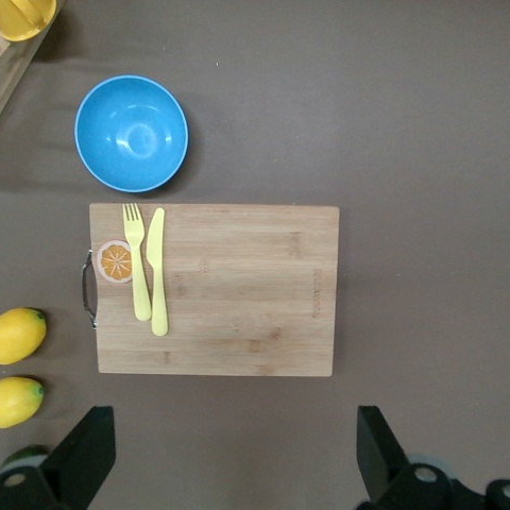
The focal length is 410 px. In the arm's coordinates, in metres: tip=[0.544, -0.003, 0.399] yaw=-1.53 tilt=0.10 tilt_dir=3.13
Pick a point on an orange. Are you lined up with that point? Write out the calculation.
Orange: at (114, 257)
Where the gripper would land: (256, 249)
Gap right in the image ≈ -0.190 m
Gap up in the image ≈ -0.006 m
Image right, in the arm's axes = (cos(yaw), sin(yaw)) = (cos(-1.53), sin(-1.53)) = (0.041, -0.999)
Image up, in the arm's axes = (-sin(yaw), cos(yaw)) = (0.999, 0.041)
Move = gap right × image right + gap up × image up = -0.190 × (0.041, -0.999) + (-0.006) × (0.999, 0.041) = (-0.014, 0.190) m
Target = tip + move = (0.544, -0.003) + (-0.014, 0.190) = (0.530, 0.187) m
Length of the move = √((-0.014)² + 0.190²) = 0.191 m
Lined up (within 0.02 m)? 0.191 ≥ 0.02, so no
